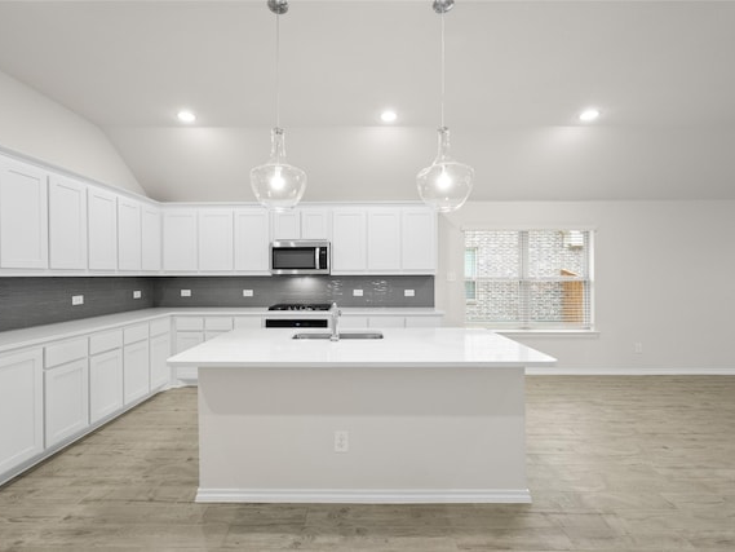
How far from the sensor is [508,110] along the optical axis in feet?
14.3

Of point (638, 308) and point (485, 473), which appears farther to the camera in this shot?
point (638, 308)

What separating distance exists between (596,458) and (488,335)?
3.96 feet

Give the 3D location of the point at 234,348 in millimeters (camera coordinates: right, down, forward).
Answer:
(-829, 451, 2682)

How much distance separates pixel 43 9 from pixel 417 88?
9.43ft

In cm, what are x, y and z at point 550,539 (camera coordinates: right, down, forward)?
(96, 137, 222)

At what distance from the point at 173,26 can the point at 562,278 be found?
5.33 meters

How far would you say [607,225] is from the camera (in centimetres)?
584

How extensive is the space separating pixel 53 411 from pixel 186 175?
10.8 feet

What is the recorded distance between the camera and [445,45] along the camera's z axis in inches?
132

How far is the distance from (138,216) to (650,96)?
5558 mm

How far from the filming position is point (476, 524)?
2.36 m

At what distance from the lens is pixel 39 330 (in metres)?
3.55

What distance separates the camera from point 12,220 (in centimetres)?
310

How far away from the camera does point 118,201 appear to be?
459 centimetres

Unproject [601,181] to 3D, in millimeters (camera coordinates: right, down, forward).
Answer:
(3045, -1228, 5532)

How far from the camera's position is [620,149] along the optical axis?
5.09m

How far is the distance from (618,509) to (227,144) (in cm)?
499

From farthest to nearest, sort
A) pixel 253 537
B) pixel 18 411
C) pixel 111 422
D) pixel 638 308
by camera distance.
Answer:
pixel 638 308 > pixel 111 422 > pixel 18 411 > pixel 253 537

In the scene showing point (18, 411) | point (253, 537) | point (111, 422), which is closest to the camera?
point (253, 537)

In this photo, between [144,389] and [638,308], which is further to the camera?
[638,308]

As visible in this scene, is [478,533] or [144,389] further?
[144,389]

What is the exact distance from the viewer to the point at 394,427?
2607 millimetres
